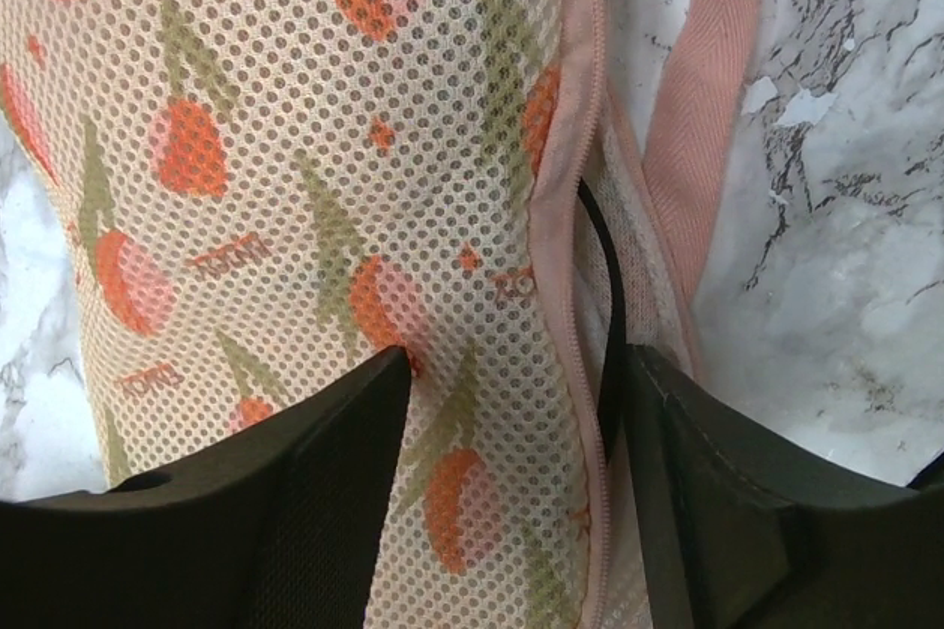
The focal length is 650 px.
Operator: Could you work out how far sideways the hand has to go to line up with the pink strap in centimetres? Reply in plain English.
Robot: 4.2 cm to the right.
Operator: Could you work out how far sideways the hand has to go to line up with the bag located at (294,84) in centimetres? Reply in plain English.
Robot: 4.0 cm to the left.
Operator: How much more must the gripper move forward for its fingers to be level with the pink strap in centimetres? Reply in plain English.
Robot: About 4.5 cm, forward only.
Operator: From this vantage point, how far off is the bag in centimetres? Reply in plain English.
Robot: 12.3 cm.
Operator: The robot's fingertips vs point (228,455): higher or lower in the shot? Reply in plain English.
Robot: The robot's fingertips are higher in the shot.
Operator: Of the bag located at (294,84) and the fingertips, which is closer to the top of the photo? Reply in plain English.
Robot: The bag located at (294,84) is closer to the top edge than the fingertips.
